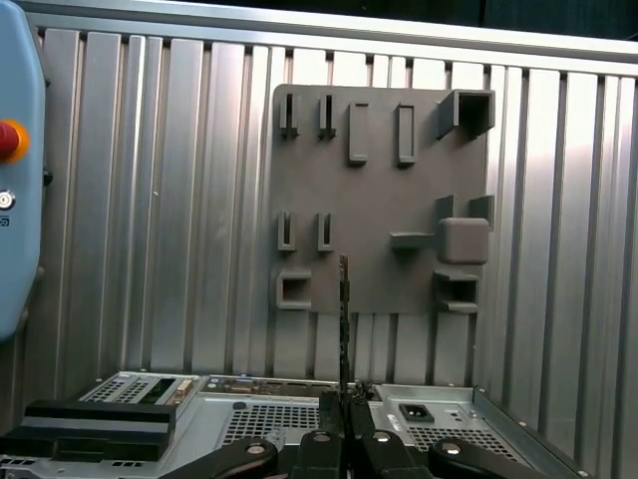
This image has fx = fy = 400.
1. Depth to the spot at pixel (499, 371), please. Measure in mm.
roughly 391 mm
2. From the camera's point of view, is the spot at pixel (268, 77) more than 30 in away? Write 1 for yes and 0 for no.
0
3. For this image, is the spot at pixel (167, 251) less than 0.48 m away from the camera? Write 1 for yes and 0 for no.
1
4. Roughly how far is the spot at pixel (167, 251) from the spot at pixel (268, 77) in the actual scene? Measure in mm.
roughly 194 mm
